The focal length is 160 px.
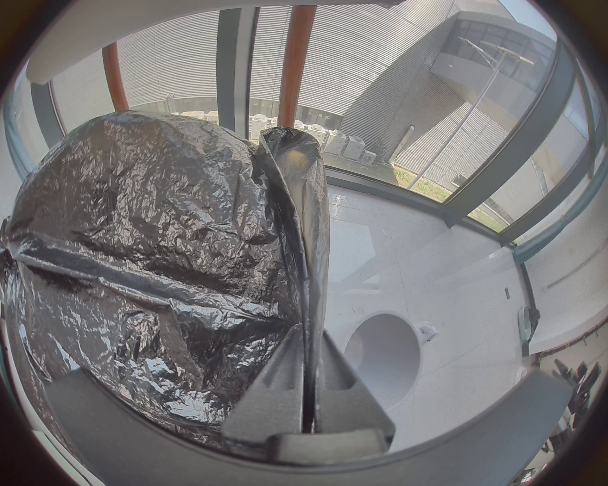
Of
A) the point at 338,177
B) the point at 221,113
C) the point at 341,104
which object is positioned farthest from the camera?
the point at 338,177

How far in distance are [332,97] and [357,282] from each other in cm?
74.0

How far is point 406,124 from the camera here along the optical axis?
56.8cm

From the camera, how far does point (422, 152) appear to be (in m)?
0.680

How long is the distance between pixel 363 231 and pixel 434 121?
647 millimetres

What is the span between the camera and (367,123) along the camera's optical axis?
0.597 metres

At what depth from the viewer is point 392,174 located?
2.708 feet

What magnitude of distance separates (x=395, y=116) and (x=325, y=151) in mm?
367

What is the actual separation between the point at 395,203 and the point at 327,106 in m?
0.664

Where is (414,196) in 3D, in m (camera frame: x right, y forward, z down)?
(0.717, 0.917, -0.302)

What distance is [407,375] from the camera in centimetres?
26.8

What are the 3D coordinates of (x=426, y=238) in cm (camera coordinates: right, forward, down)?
(72.6, 83.4, -2.6)

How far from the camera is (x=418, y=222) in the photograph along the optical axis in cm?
88.1

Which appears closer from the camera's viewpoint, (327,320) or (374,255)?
(327,320)

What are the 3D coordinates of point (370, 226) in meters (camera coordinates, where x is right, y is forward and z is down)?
(0.321, 0.760, -0.079)

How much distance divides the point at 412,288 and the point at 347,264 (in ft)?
1.132

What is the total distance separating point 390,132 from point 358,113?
0.603 ft

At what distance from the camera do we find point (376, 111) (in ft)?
1.777

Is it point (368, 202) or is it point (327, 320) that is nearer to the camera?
point (327, 320)

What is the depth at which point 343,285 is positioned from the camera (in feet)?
1.936

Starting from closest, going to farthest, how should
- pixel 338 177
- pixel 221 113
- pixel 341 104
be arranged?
pixel 221 113 → pixel 341 104 → pixel 338 177

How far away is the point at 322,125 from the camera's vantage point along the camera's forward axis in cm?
61.9

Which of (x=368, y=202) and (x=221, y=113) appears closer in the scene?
(x=221, y=113)
